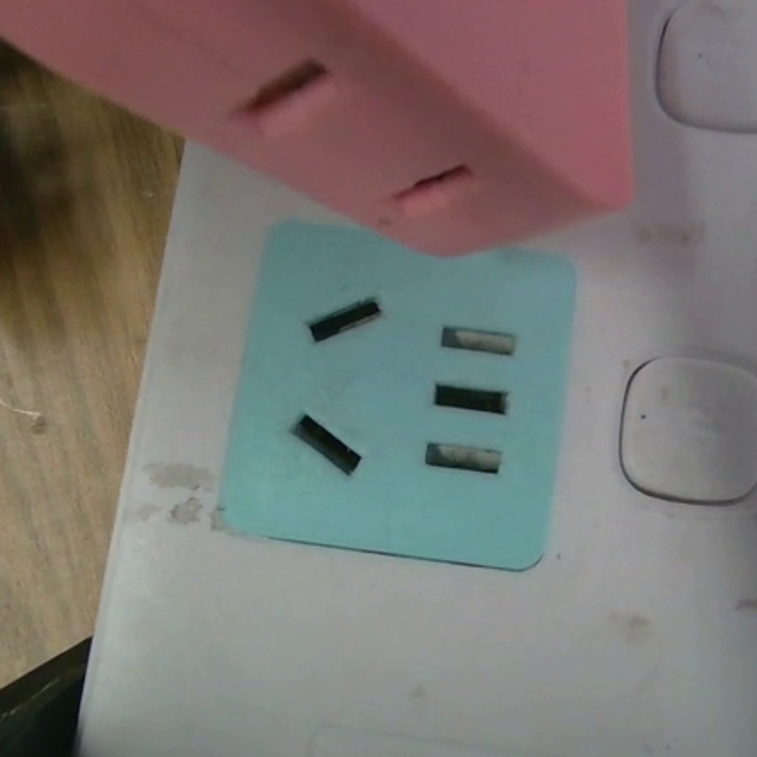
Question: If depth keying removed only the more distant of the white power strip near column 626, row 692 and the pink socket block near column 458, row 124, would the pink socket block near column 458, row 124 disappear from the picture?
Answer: no

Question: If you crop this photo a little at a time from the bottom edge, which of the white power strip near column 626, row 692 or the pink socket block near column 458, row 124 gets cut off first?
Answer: the white power strip

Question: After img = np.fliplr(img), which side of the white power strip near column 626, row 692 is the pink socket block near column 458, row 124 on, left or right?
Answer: right

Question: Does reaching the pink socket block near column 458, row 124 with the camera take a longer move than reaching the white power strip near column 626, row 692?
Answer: no

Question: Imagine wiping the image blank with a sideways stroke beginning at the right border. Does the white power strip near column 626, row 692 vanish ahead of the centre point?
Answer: yes

